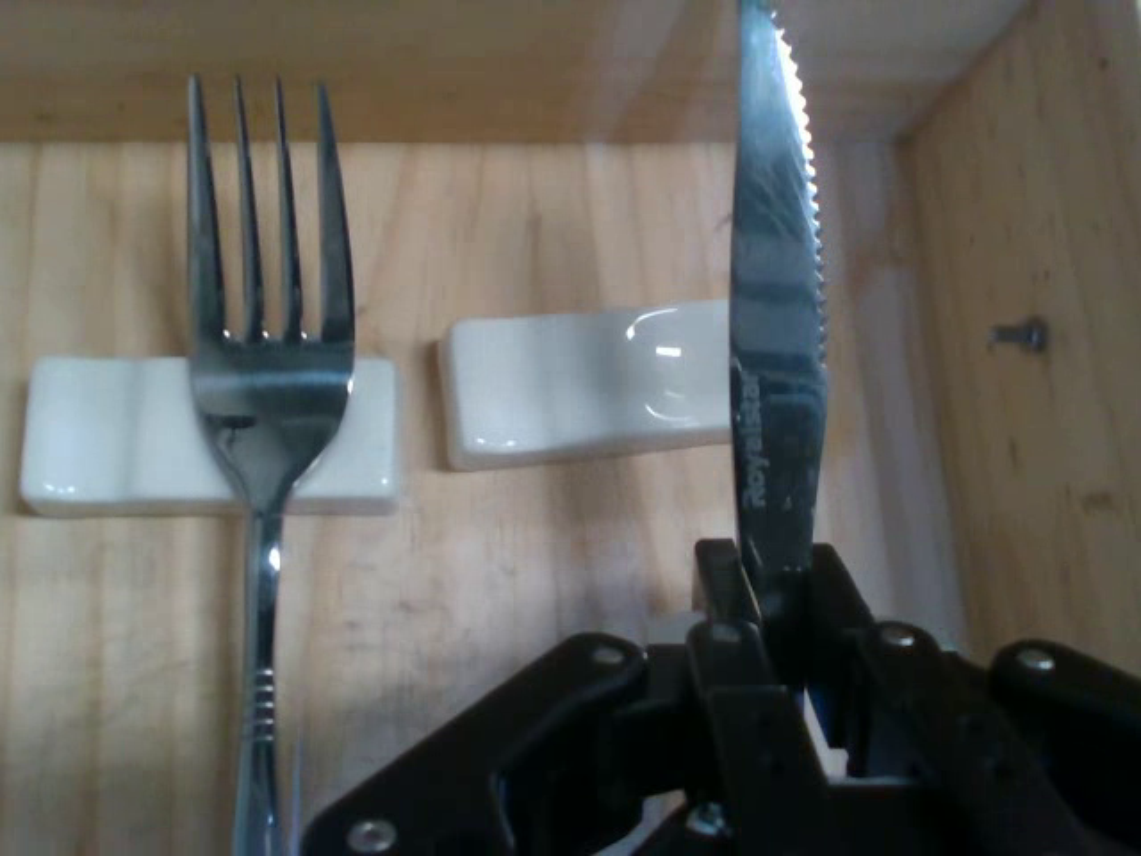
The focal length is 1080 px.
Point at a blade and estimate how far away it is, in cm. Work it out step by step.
Pixel: (778, 384)
Edge pixels: (731, 343), (822, 341)
Apparent span = sqrt((822 - 731)^2 + (343 - 341)^2) = 91 px
True span: about 1.4 cm
Depth = focal length * true span / apparent span = 1080 * 1.4 / 91 = 16.6 cm
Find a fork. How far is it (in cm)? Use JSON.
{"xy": [271, 396], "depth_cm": 22.3}
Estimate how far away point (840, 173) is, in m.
0.28
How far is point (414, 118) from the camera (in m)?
0.25
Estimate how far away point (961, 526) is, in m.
0.26
